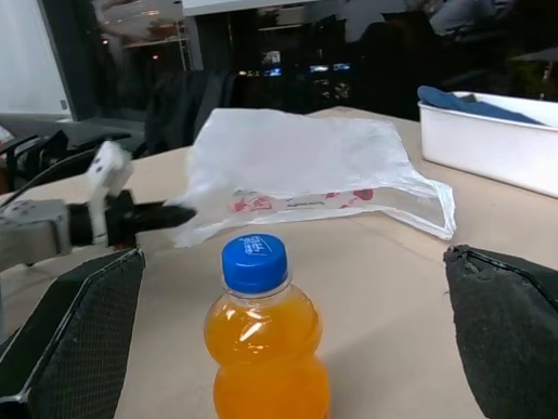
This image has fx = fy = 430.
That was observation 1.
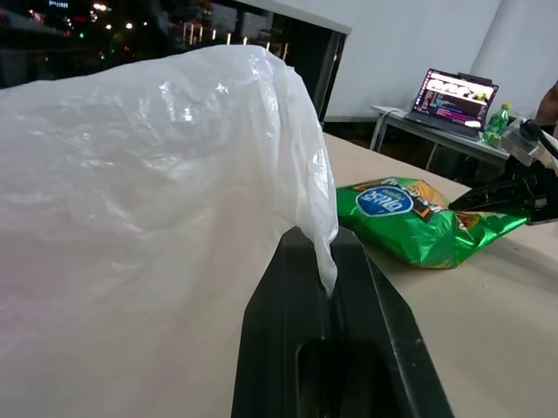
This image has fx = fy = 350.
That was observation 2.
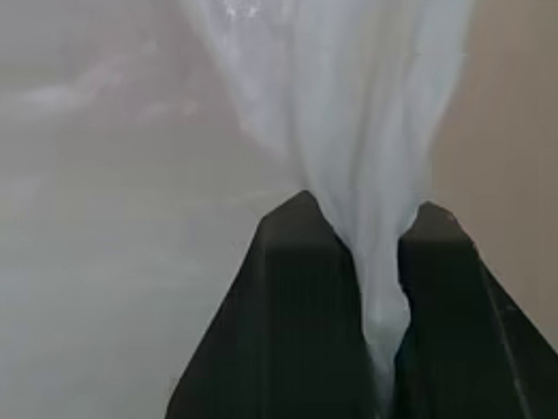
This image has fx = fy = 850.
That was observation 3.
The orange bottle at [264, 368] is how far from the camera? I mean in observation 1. Approx. 18.1 cm.
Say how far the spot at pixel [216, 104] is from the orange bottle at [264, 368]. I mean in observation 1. Approx. 90.6 cm.
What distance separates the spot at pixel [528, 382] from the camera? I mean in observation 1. Approx. 7.0 cm.
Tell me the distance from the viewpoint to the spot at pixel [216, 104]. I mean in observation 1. Approx. 101.7 cm.
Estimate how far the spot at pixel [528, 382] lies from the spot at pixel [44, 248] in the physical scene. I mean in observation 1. Approx. 40.7 cm.
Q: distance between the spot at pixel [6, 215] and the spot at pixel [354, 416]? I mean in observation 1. Approx. 34.2 cm.
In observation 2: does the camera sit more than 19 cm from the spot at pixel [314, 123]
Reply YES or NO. NO.
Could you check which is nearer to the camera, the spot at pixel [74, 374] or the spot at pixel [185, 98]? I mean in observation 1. The spot at pixel [74, 374].
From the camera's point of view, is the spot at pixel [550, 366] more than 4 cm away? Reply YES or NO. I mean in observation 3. YES.
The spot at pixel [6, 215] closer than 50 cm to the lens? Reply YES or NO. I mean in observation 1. YES.
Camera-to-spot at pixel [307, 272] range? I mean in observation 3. Approx. 7.1 cm.
